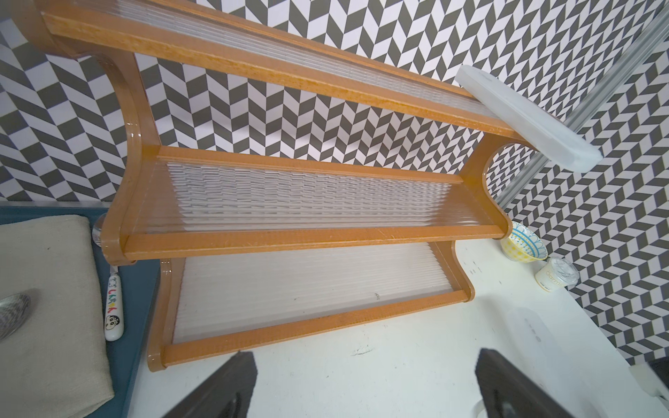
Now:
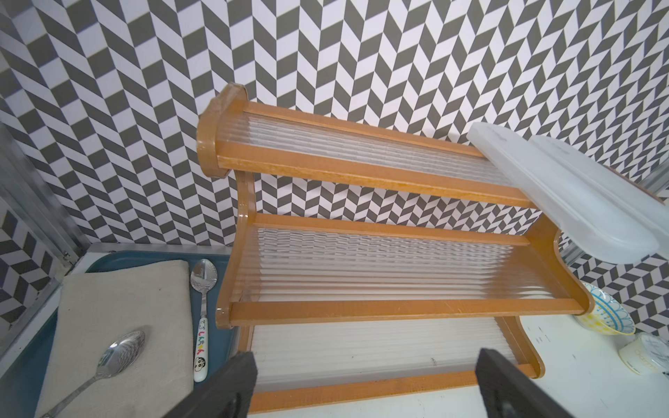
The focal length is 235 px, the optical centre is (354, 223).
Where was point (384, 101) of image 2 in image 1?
[311, 18]
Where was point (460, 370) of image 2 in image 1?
[402, 300]
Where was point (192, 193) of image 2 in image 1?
[78, 131]
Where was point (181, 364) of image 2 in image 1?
[86, 324]
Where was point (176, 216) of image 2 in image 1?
[62, 163]
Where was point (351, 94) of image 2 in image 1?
[271, 4]
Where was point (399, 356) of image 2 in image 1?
[343, 294]
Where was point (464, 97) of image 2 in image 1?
[398, 22]
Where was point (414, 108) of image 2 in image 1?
[346, 30]
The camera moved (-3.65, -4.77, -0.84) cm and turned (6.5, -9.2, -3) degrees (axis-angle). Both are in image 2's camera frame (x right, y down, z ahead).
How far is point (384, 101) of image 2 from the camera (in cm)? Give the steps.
In image 1: (311, 18)
Lens distortion: small, but non-square pixels can throw off triangulation
Depth: about 34.8 cm
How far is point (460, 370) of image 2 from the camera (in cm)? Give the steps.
In image 1: (402, 300)
Lens distortion: small, but non-square pixels can throw off triangulation
Depth: about 39.5 cm
